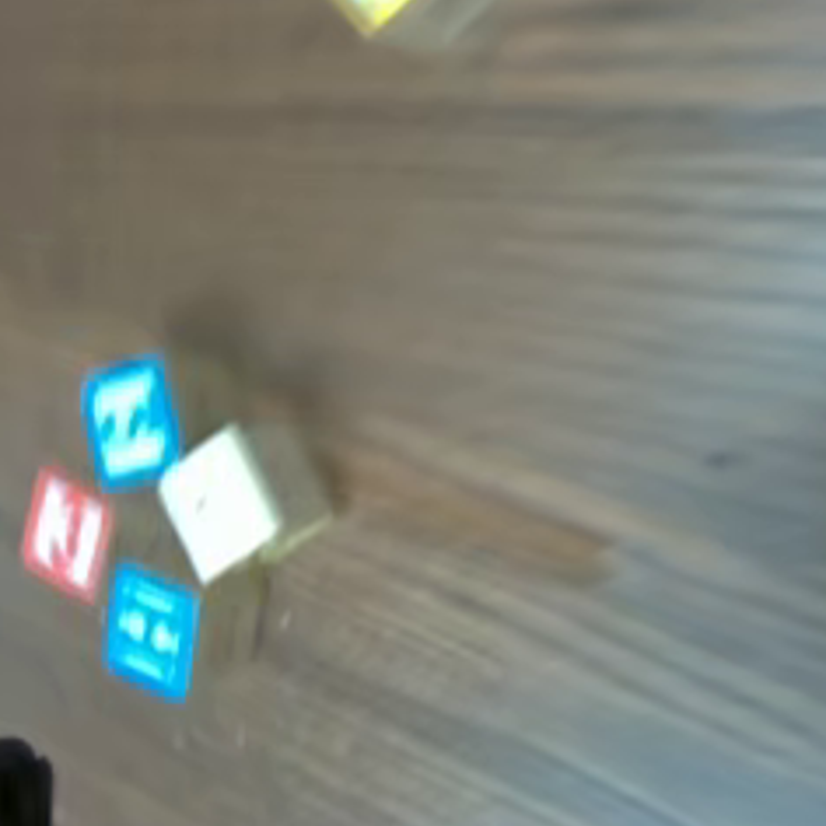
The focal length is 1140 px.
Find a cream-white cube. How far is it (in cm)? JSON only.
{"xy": [239, 488], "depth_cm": 29.4}
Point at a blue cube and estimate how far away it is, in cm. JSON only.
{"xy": [155, 607], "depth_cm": 31.1}
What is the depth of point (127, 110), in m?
0.343
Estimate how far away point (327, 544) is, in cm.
32.1
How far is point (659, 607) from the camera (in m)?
0.279
